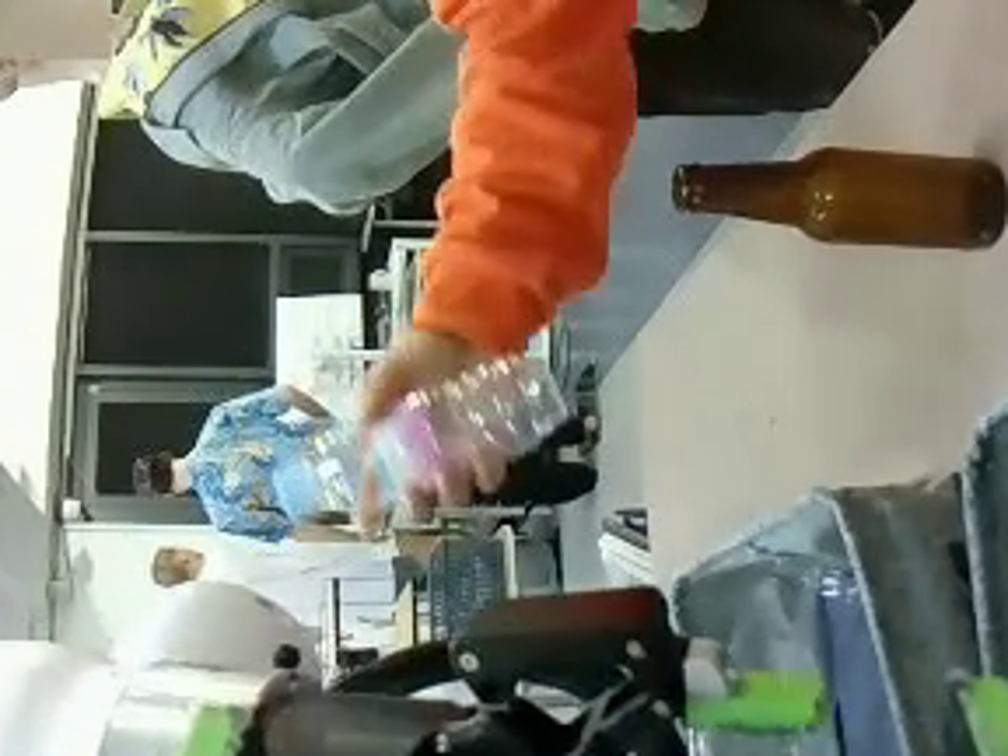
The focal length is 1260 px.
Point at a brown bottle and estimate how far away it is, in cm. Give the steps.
Pixel: (841, 194)
Edges: (838, 243), (842, 149)
Size in the image = sqrt((842 - 838)^2 + (243 - 149)^2) = 94 px
Physical size: about 5.2 cm
Depth = focal length * physical size / size in the image = 1260 * 5.2 / 94 = 69.7 cm
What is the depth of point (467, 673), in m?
0.353
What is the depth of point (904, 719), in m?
0.620
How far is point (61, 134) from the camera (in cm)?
606.2
